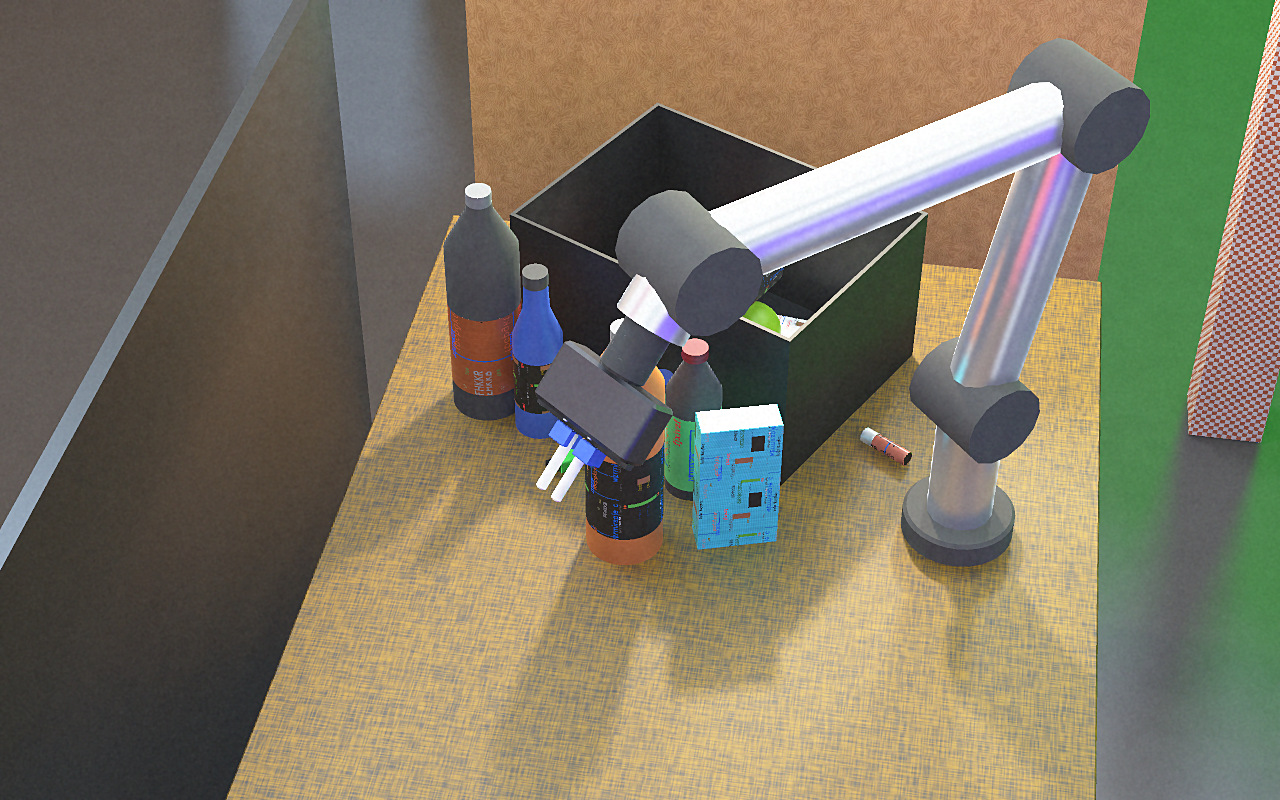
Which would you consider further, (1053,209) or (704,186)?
(704,186)

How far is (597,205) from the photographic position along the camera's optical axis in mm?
2756

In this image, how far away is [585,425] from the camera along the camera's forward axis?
2060 mm

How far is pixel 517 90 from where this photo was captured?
3.027 m

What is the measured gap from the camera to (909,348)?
2.735 meters

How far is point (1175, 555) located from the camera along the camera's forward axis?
3643mm

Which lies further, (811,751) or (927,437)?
(927,437)

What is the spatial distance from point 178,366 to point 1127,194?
2.553 metres

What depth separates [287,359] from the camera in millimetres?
2793

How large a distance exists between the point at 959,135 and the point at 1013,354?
0.991ft

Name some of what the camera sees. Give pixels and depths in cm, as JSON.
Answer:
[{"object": "battery", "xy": [886, 446], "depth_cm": 259.9}]

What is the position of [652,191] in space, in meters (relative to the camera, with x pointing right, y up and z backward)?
(0.016, 0.273, -2.858)

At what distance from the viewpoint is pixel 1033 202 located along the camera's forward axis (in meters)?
2.214

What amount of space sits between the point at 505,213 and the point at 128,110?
174.8cm

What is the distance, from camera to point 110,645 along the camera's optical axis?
2268mm

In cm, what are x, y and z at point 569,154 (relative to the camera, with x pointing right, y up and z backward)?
(-10.0, 34.7, -308.3)

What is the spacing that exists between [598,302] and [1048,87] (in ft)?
2.162

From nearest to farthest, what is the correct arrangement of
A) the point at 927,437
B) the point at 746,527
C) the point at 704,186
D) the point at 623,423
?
the point at 623,423, the point at 746,527, the point at 927,437, the point at 704,186
